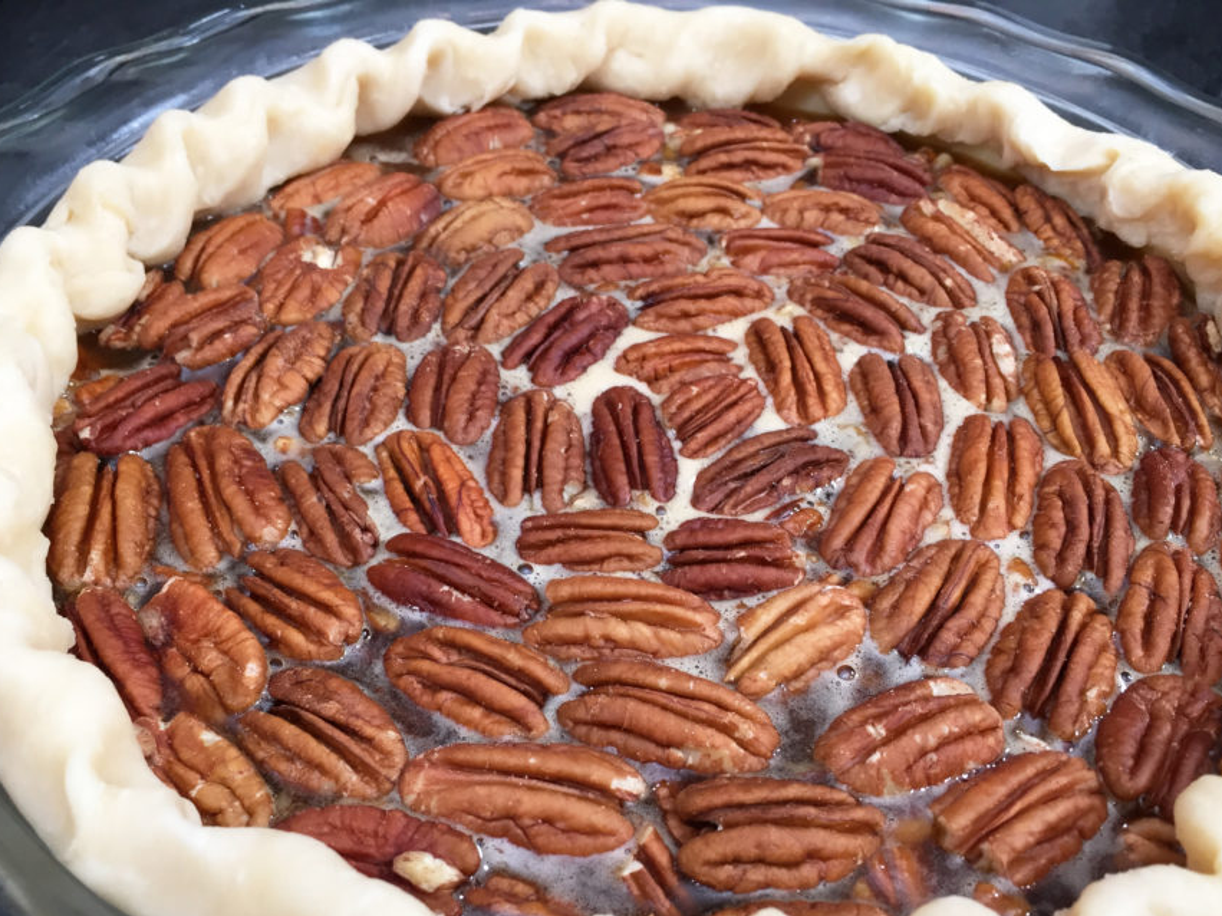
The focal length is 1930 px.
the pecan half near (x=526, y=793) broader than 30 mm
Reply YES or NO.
NO
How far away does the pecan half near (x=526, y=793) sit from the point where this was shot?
approx. 281 mm
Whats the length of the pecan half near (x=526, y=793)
approx. 35 mm
